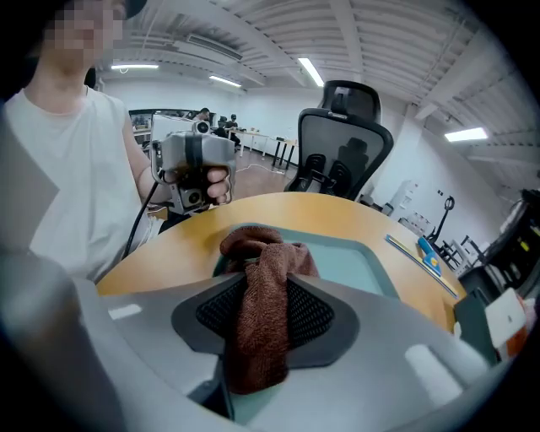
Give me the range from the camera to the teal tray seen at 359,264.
17.1 cm
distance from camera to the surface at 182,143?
7.3 cm
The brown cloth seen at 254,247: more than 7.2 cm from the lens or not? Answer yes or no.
yes
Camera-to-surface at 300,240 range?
19.1 cm
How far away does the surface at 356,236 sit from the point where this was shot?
23.9 cm
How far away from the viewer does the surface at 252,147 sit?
459.1 cm
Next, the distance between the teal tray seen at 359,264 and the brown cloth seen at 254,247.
17.7 cm
